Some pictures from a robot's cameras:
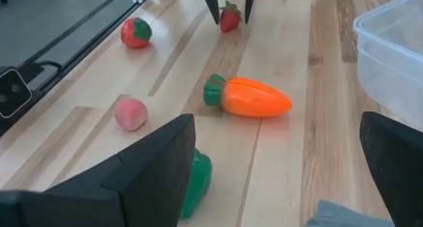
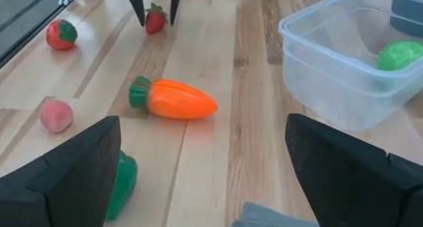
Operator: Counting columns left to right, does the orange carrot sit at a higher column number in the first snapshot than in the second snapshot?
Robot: Yes
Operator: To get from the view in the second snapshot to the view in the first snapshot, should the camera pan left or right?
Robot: Left
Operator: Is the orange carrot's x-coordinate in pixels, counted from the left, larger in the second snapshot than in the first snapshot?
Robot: No
